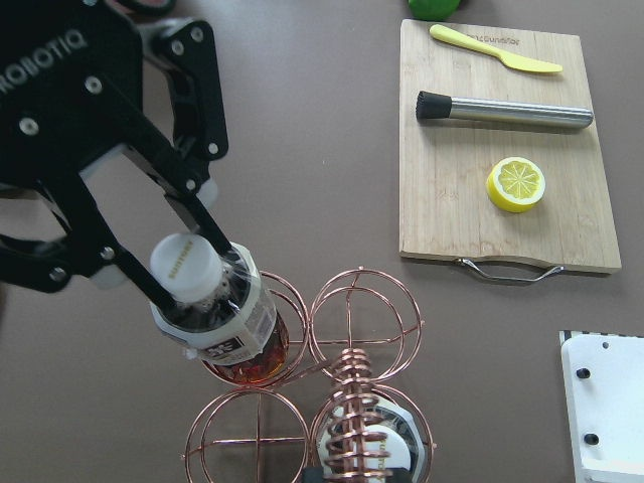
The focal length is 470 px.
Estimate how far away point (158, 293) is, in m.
0.23
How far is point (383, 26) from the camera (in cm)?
62.5
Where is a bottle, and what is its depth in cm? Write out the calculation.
Pixel: (228, 326)
Endpoints: (165, 333), (262, 285)
Size in the image = sqrt((262 - 165)^2 + (333 - 285)^2) = 108 px
True size: about 5.8 cm
Depth = focal length * true size / size in the image = 470 * 5.8 / 108 = 25.2 cm
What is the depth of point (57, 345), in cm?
45.5
